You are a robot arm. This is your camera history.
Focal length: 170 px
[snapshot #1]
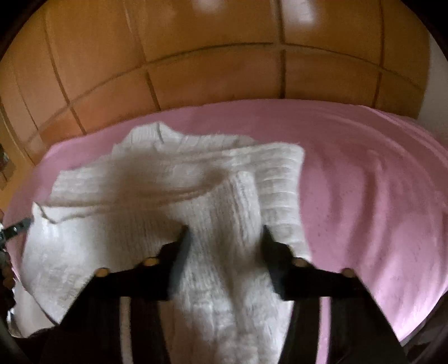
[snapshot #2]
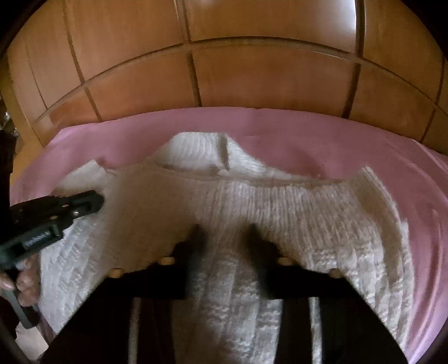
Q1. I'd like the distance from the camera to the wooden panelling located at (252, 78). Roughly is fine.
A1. 348 mm.

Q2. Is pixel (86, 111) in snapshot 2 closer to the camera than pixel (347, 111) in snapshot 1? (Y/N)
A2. N.

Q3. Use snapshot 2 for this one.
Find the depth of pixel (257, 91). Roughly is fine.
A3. 373 mm.

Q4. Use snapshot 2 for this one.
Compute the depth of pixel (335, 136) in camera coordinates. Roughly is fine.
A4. 276 mm.

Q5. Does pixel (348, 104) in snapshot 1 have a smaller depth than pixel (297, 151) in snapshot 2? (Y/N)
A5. N.

